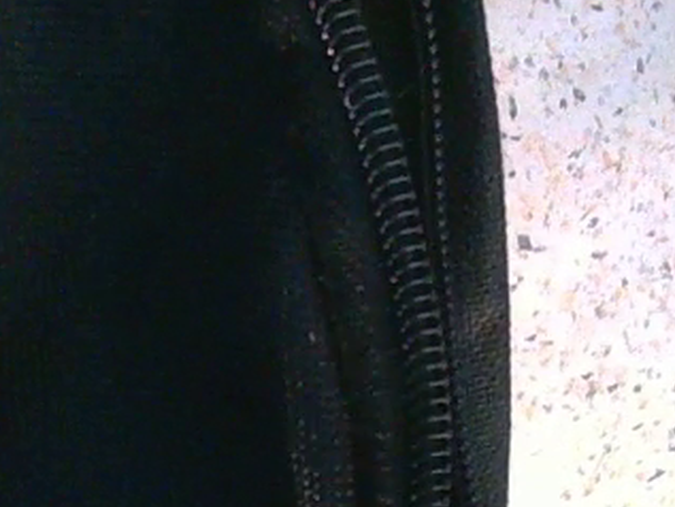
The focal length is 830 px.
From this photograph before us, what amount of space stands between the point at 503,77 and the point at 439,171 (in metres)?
0.075

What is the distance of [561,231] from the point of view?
0.591 ft

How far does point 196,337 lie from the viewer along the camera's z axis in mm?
140

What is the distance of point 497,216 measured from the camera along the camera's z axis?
0.115 metres

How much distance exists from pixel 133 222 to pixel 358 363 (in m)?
0.062

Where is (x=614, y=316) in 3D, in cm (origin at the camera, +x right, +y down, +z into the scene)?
(6.3, 1.4, 18.7)

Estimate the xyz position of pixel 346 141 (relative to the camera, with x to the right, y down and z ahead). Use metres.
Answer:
(0.001, -0.013, 0.098)

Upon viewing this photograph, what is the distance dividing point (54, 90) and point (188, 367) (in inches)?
1.96

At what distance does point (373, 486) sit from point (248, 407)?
0.052 meters

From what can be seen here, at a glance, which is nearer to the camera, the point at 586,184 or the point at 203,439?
the point at 203,439

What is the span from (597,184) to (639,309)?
0.031 metres

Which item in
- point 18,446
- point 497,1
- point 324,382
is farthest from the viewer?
point 497,1

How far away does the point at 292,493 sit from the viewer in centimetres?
9.2

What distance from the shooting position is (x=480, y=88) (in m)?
0.111

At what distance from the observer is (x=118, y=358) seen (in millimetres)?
139

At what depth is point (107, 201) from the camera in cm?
14.0

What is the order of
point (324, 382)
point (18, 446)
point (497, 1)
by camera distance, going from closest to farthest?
point (324, 382), point (18, 446), point (497, 1)

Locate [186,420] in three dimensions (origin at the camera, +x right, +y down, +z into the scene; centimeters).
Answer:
(-2.6, 2.9, 14.0)

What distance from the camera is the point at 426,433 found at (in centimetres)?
9.2

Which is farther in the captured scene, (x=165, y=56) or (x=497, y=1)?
(x=497, y=1)

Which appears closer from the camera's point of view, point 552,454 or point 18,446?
point 18,446

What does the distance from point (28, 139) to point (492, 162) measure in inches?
2.91

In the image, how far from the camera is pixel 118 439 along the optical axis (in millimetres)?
138
